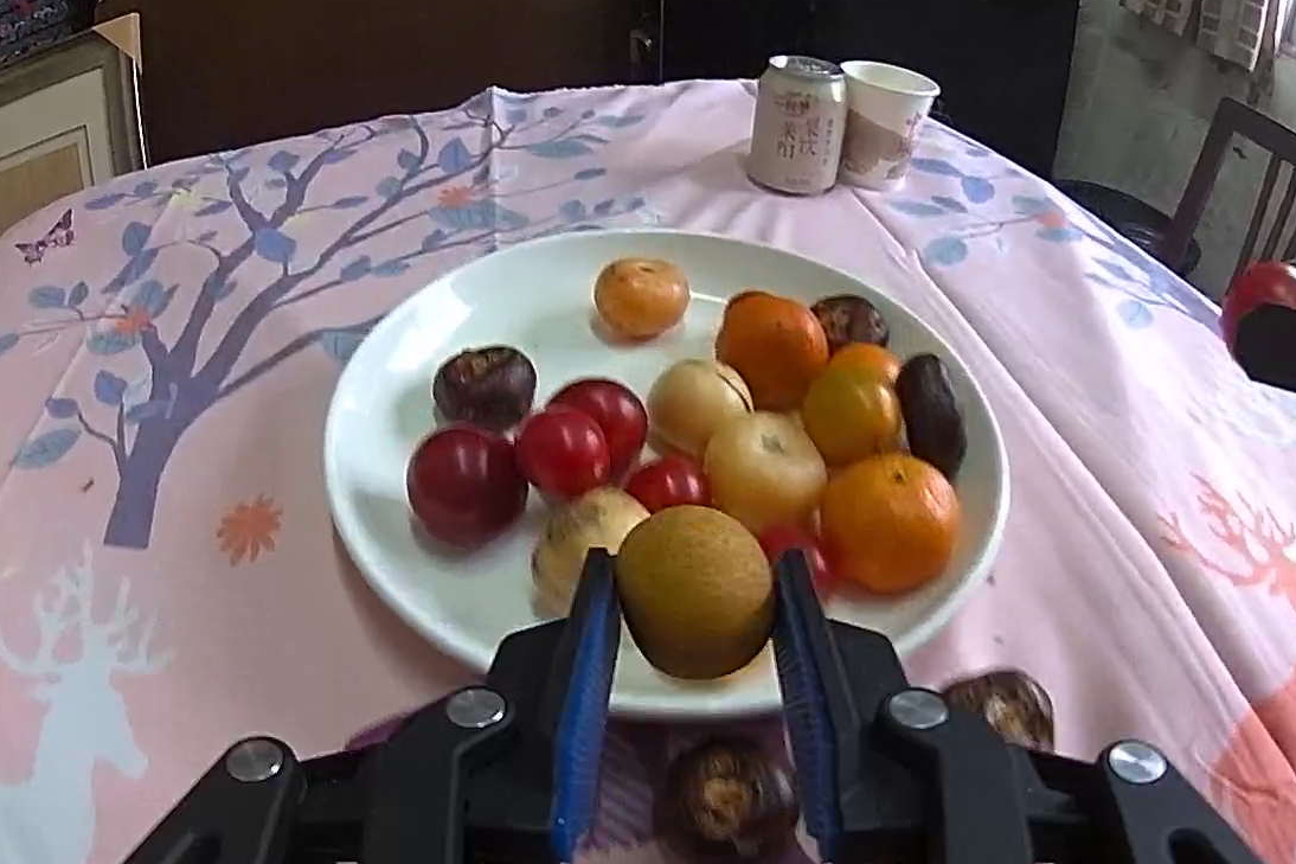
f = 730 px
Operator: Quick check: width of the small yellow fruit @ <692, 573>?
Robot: about 0.9 inches
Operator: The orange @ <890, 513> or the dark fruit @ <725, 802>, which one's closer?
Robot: the dark fruit
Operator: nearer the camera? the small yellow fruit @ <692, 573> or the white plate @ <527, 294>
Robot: the small yellow fruit
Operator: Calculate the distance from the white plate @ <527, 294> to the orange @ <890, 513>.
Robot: about 7.9 inches
